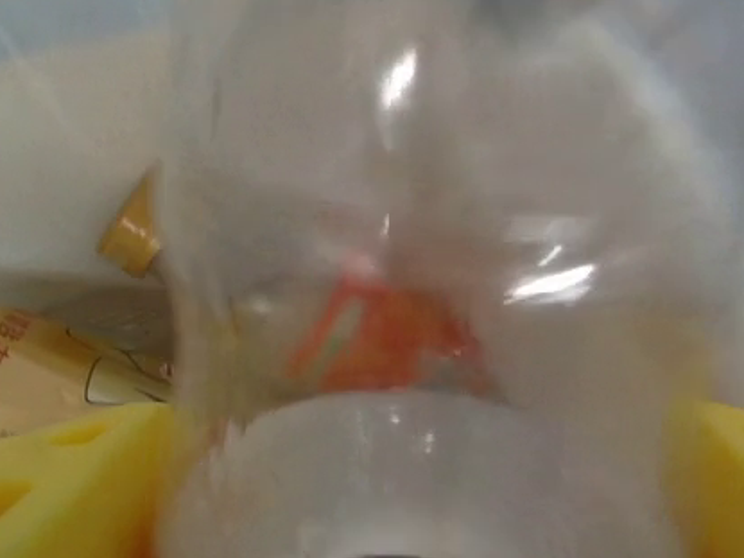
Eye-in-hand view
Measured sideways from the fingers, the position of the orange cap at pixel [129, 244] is 100 millimetres to the left.
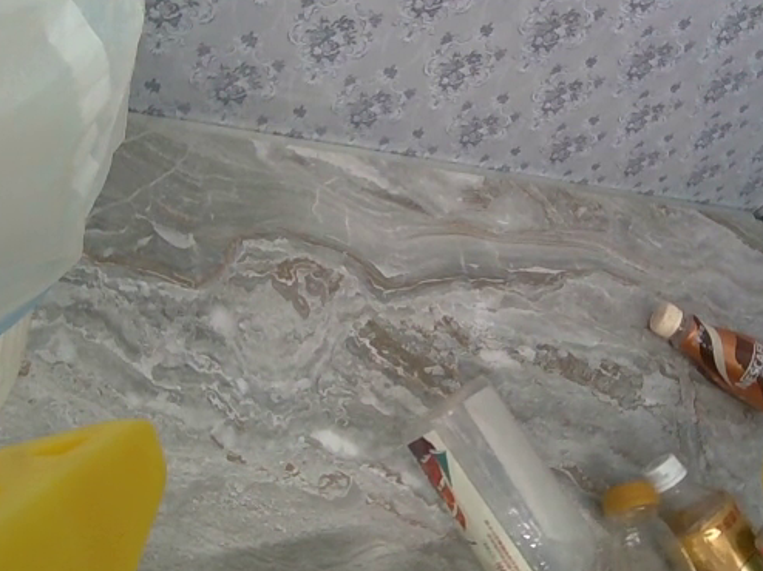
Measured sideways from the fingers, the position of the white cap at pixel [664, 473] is 157 millimetres to the right.
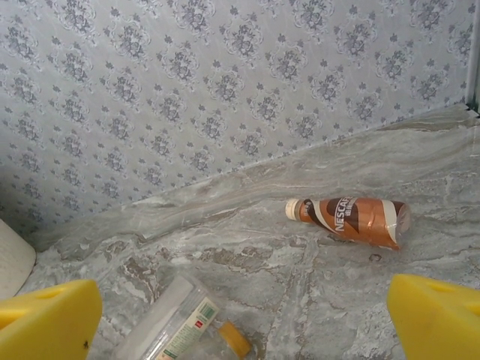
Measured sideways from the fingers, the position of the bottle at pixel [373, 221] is 152 millimetres to the right.
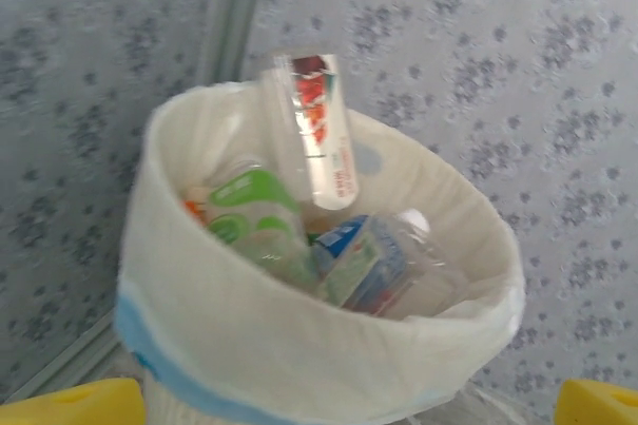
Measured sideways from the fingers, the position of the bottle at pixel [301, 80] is 35 millimetres to the left.
